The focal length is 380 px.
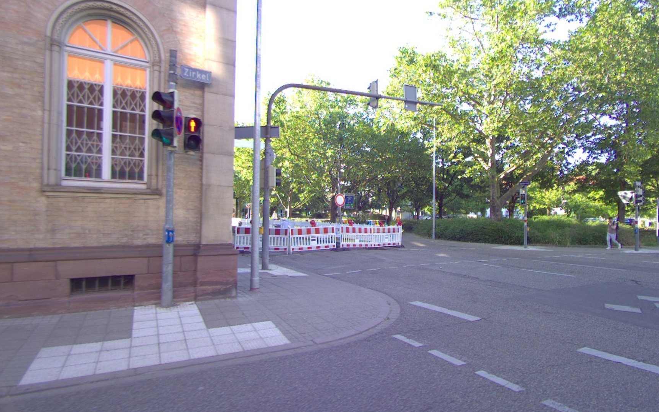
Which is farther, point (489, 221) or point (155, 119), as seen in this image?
point (489, 221)

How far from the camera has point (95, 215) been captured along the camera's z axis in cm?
587

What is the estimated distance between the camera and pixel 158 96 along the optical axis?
18.8 ft

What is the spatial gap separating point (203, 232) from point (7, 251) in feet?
8.50

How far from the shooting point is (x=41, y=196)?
18.2 ft

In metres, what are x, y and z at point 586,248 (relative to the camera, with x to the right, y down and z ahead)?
(13.07, 2.09, 18.84)

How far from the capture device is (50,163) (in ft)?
18.3

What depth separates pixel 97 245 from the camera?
5896 millimetres

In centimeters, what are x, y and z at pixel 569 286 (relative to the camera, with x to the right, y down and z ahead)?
(515, 166, 797)

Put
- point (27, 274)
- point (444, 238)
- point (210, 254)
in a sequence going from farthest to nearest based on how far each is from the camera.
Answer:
point (444, 238) > point (210, 254) > point (27, 274)

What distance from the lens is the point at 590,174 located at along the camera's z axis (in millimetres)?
28178

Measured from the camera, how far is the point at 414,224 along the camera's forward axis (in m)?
33.4

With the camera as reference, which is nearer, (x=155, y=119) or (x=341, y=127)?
(x=155, y=119)

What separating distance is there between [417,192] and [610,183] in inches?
898

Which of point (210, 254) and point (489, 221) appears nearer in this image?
point (210, 254)

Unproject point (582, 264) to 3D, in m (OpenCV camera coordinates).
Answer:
(8.13, 1.79, 11.91)

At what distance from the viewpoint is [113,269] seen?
5910mm

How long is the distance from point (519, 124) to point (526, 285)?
16.2m

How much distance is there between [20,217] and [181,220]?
2115mm

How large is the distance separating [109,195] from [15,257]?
1.39 meters

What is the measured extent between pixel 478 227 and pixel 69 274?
72.6 ft

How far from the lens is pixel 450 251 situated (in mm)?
15567

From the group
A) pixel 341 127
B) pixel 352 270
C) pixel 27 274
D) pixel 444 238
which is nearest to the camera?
pixel 27 274
